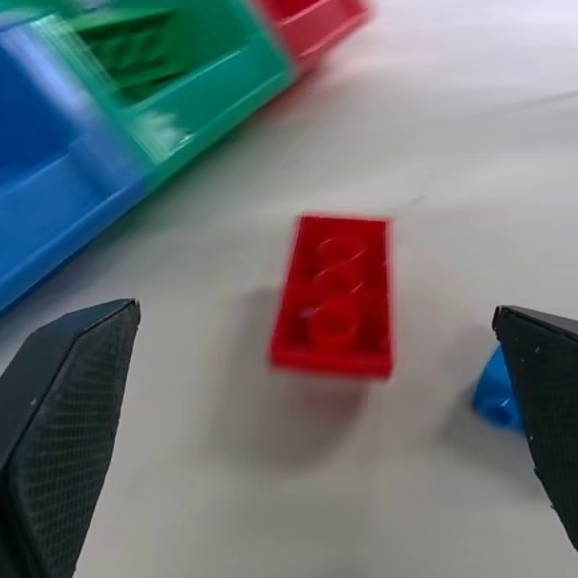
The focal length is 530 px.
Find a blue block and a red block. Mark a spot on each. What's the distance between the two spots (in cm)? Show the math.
Blue block: pixel (495, 387), depth ≈ 13.5 cm
Red block: pixel (336, 296), depth ≈ 15.2 cm
Difference in the image plane ≈ 4.6 cm
Depth difference = 15.2 − 13.5 = 1.7 cm
Distance = √(difference in the image plane² + depth difference²) = √(4.6² + 1.7²) = 4.9 cm
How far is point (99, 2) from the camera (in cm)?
28.9
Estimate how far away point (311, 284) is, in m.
0.159
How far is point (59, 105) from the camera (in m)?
0.171
